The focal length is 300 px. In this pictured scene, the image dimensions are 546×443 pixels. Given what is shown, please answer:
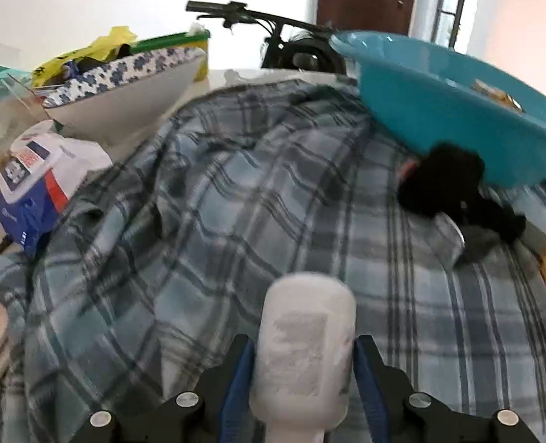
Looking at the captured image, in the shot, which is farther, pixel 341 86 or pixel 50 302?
pixel 341 86

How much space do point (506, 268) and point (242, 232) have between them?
0.620 ft

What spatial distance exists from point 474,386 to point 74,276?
0.23 m

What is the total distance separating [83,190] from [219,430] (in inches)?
9.00

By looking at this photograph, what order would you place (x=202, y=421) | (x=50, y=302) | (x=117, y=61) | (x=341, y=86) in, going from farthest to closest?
(x=341, y=86), (x=117, y=61), (x=50, y=302), (x=202, y=421)

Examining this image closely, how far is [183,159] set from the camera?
0.696 ft

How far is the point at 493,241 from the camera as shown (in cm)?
16.6

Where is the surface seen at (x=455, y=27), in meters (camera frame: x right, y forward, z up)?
(1.324, 1.657, 1.587)

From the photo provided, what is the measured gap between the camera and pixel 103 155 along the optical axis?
0.20 m

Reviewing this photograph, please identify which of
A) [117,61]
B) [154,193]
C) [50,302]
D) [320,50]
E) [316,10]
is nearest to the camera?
[50,302]

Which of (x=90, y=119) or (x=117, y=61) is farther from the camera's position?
(x=117, y=61)

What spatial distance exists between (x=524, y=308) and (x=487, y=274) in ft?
0.12

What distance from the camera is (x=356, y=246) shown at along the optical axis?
0.628 ft

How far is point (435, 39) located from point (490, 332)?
310.5cm

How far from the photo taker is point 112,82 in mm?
352

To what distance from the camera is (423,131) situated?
24.4 centimetres

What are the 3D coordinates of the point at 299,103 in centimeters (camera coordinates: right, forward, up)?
(2.7, 32.4, 13.5)

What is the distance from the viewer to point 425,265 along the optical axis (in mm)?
176

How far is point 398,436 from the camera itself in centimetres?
5.7

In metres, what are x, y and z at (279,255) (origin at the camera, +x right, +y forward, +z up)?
(0.004, 0.177, -0.020)

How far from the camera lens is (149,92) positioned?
25.3 centimetres

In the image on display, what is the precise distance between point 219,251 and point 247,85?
0.971ft

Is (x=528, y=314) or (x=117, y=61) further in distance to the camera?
(x=117, y=61)
